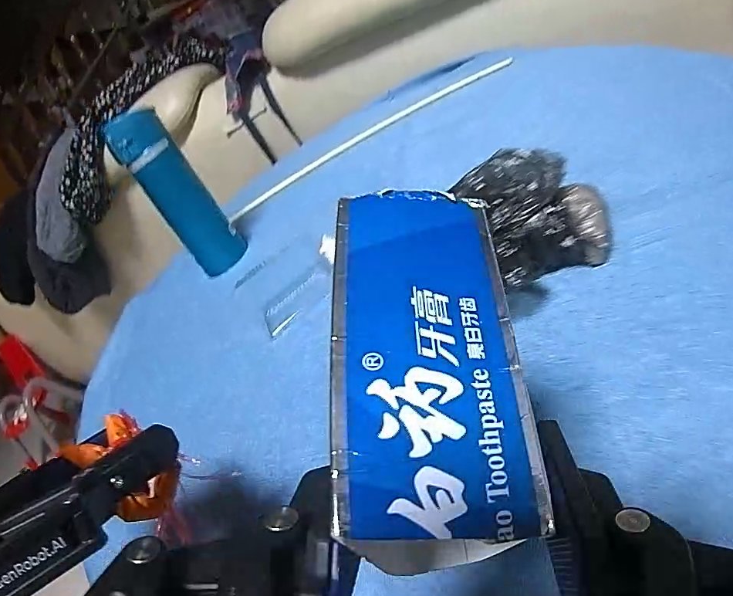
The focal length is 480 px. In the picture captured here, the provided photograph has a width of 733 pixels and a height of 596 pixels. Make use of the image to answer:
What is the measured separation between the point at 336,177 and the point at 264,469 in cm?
41.2

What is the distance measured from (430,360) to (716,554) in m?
0.070

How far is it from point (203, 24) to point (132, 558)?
3547 mm

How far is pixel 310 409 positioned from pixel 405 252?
21.3 centimetres

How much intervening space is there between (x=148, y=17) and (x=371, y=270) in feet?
14.357

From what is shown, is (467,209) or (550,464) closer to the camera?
(550,464)

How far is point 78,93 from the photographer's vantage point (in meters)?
2.625

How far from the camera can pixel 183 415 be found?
0.379 meters

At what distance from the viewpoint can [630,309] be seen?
0.768 feet

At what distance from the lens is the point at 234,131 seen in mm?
886

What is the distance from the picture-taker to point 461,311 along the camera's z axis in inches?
4.14

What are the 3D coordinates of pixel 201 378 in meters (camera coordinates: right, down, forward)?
(-0.151, 0.071, 0.407)

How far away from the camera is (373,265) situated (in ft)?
0.376

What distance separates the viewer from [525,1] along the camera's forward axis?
2.069 ft

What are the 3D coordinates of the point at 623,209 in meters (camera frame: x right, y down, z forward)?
(0.180, -0.064, 0.295)

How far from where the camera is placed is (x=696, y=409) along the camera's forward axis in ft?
0.571

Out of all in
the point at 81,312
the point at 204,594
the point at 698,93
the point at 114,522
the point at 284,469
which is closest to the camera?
the point at 204,594

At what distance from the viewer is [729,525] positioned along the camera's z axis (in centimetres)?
13.1

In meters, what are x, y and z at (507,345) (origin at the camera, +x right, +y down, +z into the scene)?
(0.030, 0.010, 0.099)

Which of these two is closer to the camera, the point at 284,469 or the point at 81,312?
the point at 284,469

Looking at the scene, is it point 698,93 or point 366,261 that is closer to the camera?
point 366,261

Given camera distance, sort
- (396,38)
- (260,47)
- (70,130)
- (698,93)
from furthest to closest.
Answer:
(70,130) → (260,47) → (396,38) → (698,93)

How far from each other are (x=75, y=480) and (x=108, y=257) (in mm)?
1220
